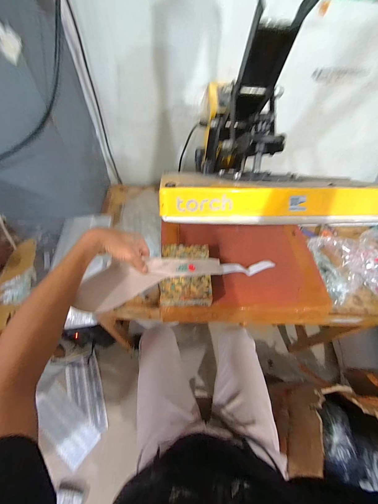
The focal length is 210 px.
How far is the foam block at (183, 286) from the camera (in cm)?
46.3
